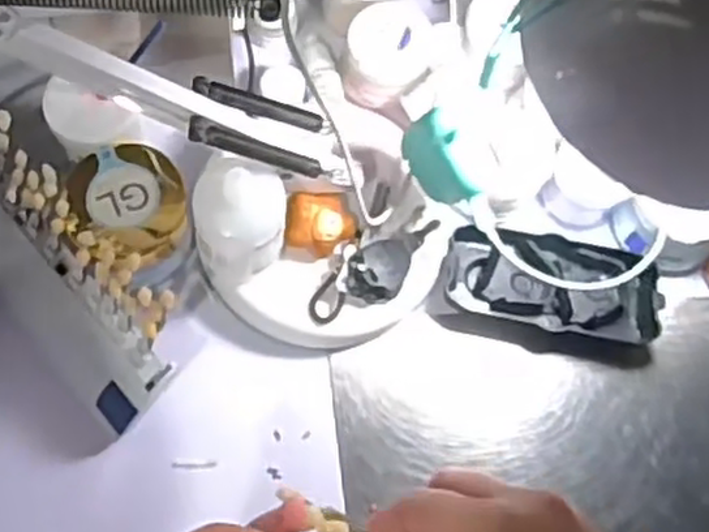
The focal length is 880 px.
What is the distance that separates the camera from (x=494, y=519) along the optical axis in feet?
0.989

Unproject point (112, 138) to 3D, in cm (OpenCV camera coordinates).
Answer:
(-13.6, -7.1, 47.6)

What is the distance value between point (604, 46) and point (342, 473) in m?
0.270

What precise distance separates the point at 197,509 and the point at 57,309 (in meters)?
0.128

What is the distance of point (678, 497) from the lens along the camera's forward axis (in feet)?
1.684

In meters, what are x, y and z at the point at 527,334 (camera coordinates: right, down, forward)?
(0.090, 0.034, 0.518)

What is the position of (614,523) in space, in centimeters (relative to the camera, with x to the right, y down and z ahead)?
(12.7, 12.6, 50.6)

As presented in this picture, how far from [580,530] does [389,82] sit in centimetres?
30.1

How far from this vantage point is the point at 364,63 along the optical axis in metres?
0.533

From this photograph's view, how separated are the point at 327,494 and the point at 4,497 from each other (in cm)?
17.0

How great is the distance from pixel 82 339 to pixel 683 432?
1.059ft

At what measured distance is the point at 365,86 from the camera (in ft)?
1.802

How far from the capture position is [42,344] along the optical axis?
0.482 m

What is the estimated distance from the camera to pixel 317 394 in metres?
0.508

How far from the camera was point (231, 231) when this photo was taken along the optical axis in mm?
445

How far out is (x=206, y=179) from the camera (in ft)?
1.420

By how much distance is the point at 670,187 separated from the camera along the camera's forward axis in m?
0.351
